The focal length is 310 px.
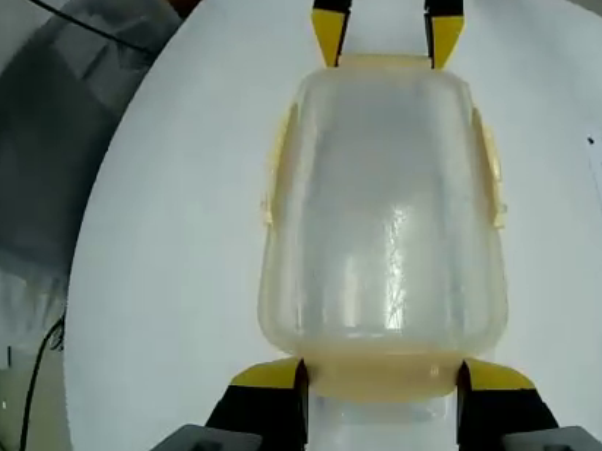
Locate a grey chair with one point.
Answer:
(29, 149)

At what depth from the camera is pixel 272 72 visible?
32.1cm

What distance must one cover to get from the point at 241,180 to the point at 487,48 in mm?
351

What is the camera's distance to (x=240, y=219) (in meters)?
0.260

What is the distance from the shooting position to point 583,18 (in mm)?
351

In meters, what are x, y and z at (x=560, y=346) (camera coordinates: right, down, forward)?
(0.211, 0.107, 0.178)

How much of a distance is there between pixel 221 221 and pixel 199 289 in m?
0.060

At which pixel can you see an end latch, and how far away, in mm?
(382,380), 105 mm

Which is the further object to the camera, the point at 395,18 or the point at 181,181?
the point at 395,18

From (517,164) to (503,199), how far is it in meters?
0.048

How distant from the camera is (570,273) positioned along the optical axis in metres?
0.197

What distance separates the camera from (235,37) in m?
0.362

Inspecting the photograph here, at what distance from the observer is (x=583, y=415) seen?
147 millimetres

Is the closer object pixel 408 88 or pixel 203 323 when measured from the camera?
pixel 408 88

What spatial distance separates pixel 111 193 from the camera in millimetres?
296

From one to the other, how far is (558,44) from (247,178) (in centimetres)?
52.5

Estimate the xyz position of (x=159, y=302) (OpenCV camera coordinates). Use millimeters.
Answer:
(-125, 65, 244)

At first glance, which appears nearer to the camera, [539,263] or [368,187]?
[368,187]

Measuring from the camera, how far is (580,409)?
15.0cm
